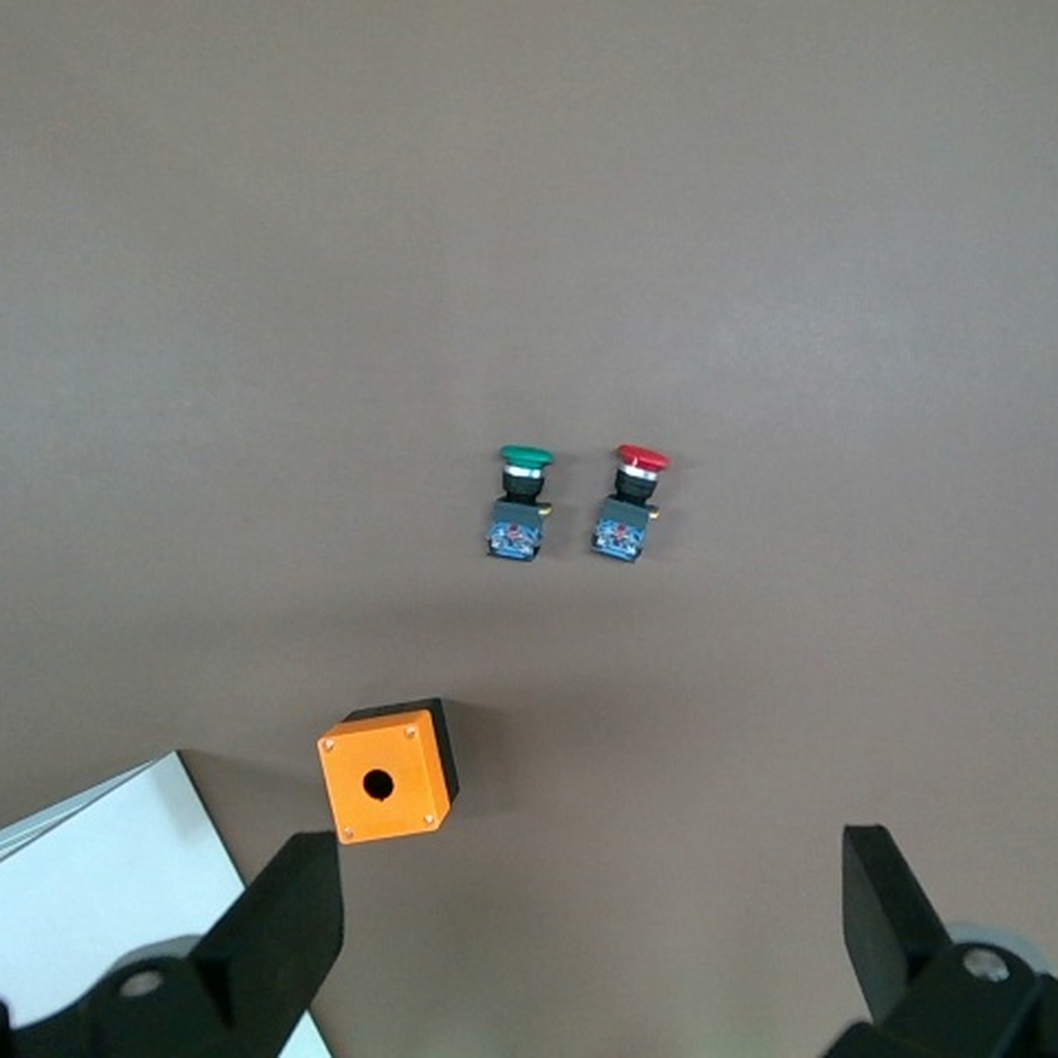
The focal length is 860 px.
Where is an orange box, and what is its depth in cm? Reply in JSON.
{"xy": [386, 759], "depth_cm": 58.9}
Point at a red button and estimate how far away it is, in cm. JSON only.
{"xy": [635, 457], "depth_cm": 60.0}
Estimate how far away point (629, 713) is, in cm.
64.6
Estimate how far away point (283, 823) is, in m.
0.662
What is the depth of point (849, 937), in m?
0.146
